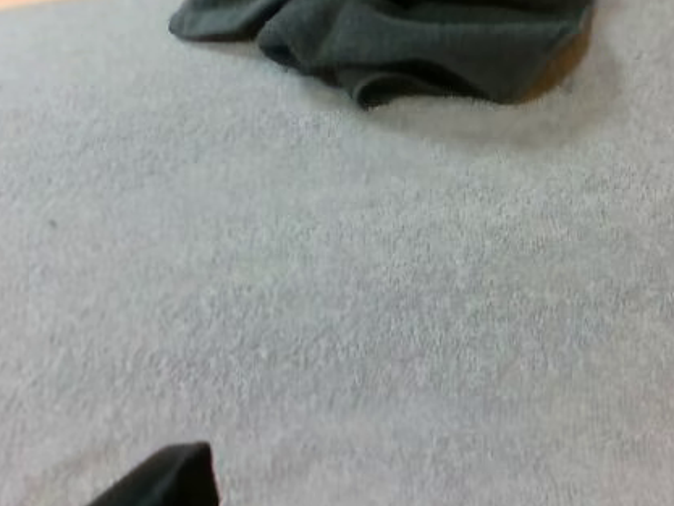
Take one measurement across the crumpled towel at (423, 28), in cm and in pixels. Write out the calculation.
Physical size ≈ 22.8 cm
Edge pixels: (180, 5), (582, 44)
Size in the image = √((582 - 180)² + (44 - 5)²) = 404 px
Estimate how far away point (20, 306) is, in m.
0.434
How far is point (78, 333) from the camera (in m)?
0.419
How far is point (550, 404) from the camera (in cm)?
36.1
